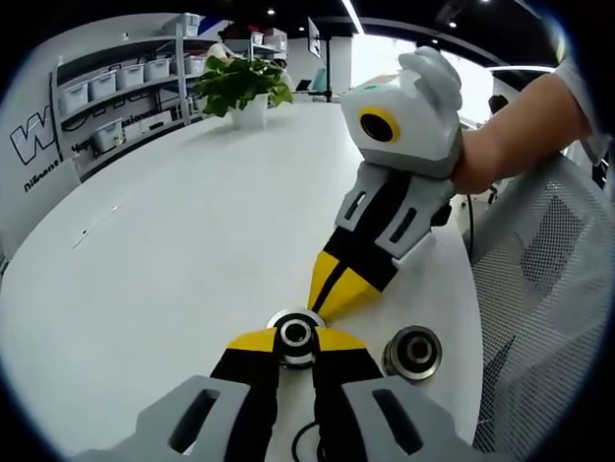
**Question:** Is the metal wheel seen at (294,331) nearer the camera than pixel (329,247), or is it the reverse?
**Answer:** the metal wheel seen at (294,331)

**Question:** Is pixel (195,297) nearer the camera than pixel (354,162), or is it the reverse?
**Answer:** pixel (195,297)

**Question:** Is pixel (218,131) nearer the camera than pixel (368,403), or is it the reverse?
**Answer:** pixel (368,403)

